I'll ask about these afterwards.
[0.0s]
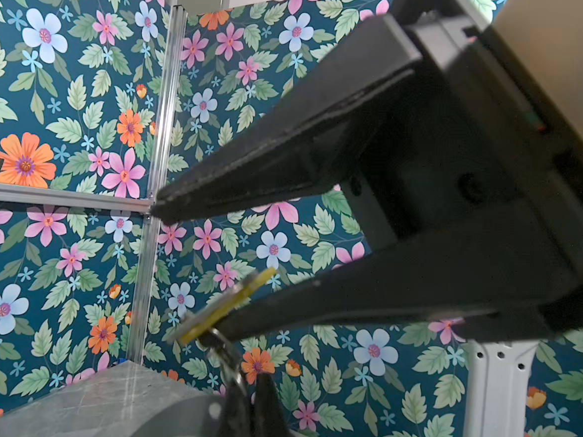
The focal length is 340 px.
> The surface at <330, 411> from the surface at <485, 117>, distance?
Approximately 31.1 inches
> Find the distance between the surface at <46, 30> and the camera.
Approximately 23.3 inches
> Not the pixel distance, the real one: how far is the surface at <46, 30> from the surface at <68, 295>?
Approximately 20.6 inches
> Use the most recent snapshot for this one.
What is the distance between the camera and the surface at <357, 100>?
Approximately 3.5 inches
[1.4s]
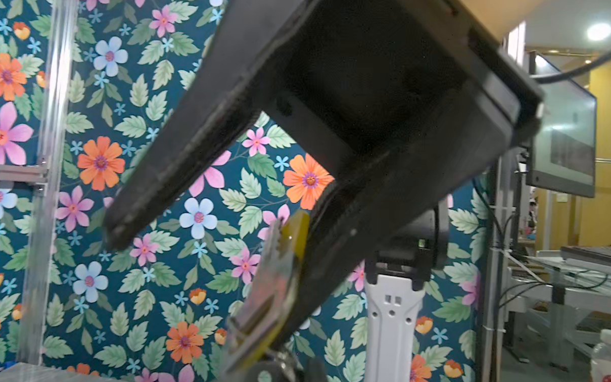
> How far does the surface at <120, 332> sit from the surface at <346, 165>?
Approximately 33.8 inches
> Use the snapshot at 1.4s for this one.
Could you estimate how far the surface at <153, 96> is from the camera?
Approximately 31.1 inches
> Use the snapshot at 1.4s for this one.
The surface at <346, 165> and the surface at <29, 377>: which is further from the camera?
The surface at <29, 377>
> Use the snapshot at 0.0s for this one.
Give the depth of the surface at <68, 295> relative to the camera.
Approximately 28.3 inches
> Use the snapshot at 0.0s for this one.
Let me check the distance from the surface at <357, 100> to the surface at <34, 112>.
Approximately 29.3 inches
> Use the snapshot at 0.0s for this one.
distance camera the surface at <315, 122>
Approximately 3.5 inches
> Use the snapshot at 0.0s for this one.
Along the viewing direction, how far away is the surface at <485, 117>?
Approximately 3.4 inches
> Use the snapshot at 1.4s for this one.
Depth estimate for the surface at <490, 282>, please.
Approximately 26.5 inches
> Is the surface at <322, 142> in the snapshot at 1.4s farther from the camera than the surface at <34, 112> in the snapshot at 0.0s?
No
